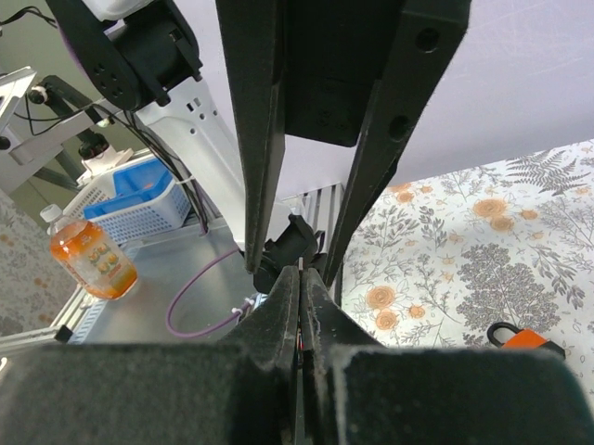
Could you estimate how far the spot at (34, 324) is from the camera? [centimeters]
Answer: 201.2 cm
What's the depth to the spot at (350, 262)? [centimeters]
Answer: 61.4 cm
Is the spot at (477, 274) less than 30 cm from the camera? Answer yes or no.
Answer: No
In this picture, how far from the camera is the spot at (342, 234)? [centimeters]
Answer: 17.0 cm
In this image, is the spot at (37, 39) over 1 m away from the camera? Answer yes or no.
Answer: Yes
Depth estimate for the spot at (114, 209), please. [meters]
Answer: 0.883 m
